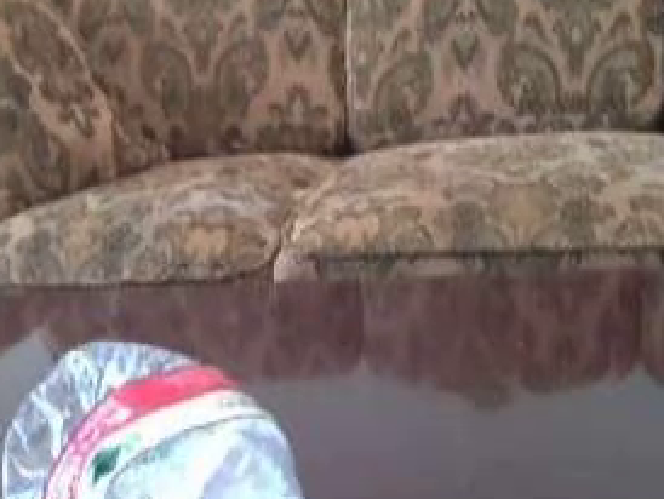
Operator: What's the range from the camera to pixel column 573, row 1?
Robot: approx. 1.42 metres
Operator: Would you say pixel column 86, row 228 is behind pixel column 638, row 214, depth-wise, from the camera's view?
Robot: yes
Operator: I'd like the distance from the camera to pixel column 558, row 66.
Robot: approx. 1.41 metres
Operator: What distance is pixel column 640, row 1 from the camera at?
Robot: approx. 1.41 metres
